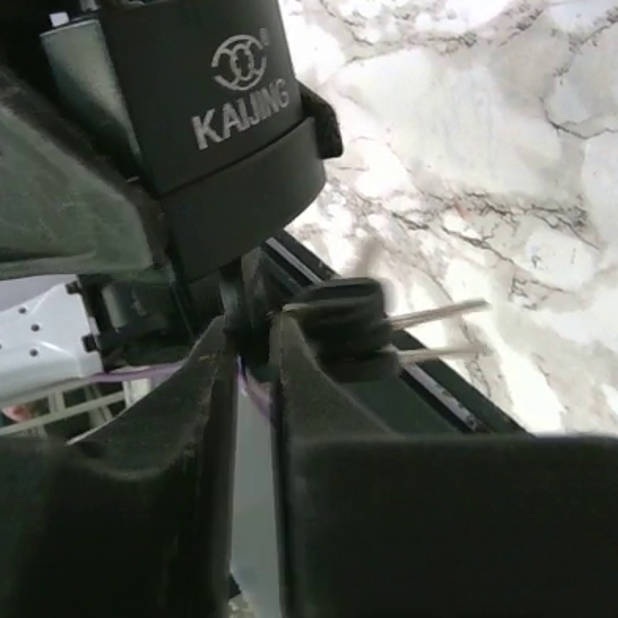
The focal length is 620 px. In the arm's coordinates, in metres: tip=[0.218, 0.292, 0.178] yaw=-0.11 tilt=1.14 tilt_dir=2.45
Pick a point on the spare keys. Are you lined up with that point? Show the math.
Spare keys: pixel (350, 316)
Spot straight below the gripper: (354, 302)
Error right in the picture ≈ 0.006 m
Error up in the picture ≈ 0.000 m
Picture right, in the arm's axes = (cos(yaw), sin(yaw)) = (cos(-0.11), sin(-0.11)) = (0.994, -0.110)
Picture up, in the arm's axes = (-sin(yaw), cos(yaw)) = (0.110, 0.994)
Move = error right × picture right + error up × picture up = 0.006 × (0.994, -0.110) + 0.000 × (0.110, 0.994) = (0.006, -0.001) m
New position = tip + move = (0.218, 0.292) + (0.006, -0.001) = (0.224, 0.291) m
Distance to move = √(0.006² + (-0.001)²) = 0.006 m
Lined up (within 0.02 m)? 0.006 < 0.02, so yes
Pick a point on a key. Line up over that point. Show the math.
Key: pixel (234, 292)
Spot straight below the gripper: (354, 302)
Error right in the picture ≈ 0.008 m, ignoring height (the point only appears left of the landing spot because of the viewpoint)
Error up in the picture ≈ 0.014 m
Picture right, in the arm's axes = (cos(yaw), sin(yaw)) = (cos(-0.11), sin(-0.11)) = (0.994, -0.110)
Picture up, in the arm's axes = (-sin(yaw), cos(yaw)) = (0.110, 0.994)
Move = error right × picture right + error up × picture up = 0.008 × (0.994, -0.110) + 0.014 × (0.110, 0.994) = (0.009, 0.013) m
New position = tip + move = (0.218, 0.292) + (0.009, 0.013) = (0.227, 0.305) m
Distance to move = √(0.009² + 0.013²) = 0.016 m
Lined up already (within 0.02 m)? 0.016 < 0.02, so yes
